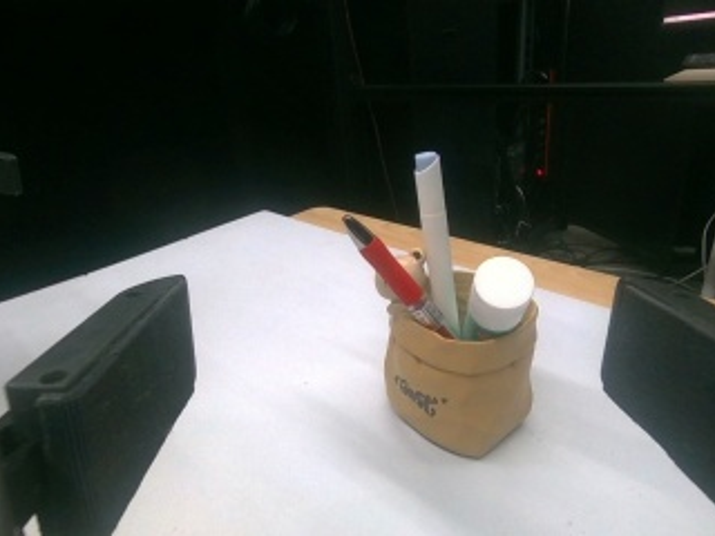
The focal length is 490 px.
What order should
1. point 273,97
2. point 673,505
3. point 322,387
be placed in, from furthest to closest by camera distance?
point 273,97, point 322,387, point 673,505

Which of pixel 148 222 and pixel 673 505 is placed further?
pixel 148 222

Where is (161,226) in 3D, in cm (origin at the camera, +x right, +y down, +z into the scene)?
(-50.3, -10.6, 123.2)

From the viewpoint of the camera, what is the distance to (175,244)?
601 millimetres

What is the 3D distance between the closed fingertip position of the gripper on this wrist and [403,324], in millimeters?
145

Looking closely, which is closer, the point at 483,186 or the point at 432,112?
the point at 432,112

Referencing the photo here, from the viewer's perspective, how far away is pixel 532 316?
24.3 centimetres

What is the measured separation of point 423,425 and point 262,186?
4.090 feet

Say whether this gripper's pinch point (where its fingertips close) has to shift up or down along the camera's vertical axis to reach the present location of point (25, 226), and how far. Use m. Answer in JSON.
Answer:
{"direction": "up", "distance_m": 0.095}

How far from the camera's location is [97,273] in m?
0.532

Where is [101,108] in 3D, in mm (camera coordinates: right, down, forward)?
(-578, -361, 1074)

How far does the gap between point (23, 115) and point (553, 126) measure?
180.5cm

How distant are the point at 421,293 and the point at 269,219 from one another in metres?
0.456

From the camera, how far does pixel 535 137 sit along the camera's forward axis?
200.6 centimetres

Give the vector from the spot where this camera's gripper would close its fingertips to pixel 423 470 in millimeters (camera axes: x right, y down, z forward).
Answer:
(29, 101, 145)

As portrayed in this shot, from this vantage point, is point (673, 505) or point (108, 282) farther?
point (108, 282)

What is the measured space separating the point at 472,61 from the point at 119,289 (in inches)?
50.47

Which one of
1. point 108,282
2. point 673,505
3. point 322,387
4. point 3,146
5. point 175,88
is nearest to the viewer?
point 673,505

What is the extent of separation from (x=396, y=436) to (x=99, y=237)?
3.494 feet

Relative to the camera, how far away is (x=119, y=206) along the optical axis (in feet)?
3.753

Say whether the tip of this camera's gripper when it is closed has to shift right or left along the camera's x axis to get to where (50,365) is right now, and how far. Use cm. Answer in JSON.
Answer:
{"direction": "left", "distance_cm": 4.7}

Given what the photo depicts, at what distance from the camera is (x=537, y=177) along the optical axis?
6.755 ft

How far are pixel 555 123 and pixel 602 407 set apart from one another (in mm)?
1911

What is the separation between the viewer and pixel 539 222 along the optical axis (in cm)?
210.2

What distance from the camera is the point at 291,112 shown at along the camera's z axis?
1446 mm

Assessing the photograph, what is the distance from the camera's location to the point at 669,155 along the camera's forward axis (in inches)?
59.85

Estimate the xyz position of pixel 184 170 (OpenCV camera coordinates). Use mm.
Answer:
(-451, -253, 1248)
